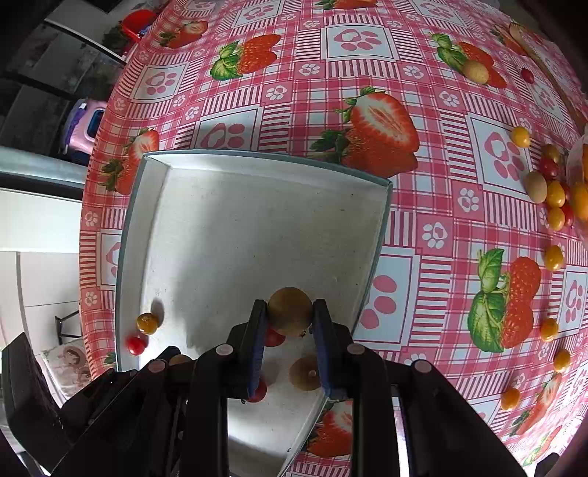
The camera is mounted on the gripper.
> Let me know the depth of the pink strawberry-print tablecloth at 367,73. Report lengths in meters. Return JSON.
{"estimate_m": 0.143}
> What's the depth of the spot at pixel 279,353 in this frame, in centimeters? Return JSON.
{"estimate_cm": 15.8}
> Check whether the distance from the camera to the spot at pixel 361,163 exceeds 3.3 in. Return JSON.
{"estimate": true}
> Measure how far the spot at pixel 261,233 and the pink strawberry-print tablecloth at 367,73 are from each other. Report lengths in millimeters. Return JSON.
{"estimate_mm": 168}
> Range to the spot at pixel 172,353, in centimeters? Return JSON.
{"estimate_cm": 16.2}
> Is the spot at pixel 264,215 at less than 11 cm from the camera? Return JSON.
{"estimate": false}
